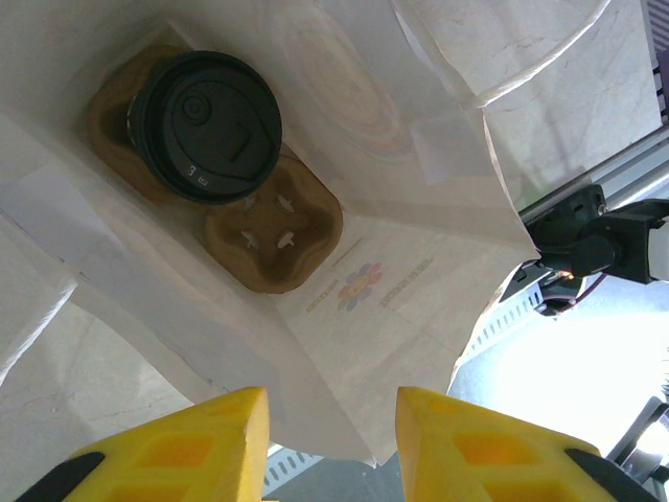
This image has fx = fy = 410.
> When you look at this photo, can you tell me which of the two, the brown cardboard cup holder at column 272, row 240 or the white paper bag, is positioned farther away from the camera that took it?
the brown cardboard cup holder
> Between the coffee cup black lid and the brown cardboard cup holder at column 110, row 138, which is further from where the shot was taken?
the brown cardboard cup holder
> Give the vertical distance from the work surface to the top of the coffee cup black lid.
~6.1 inches
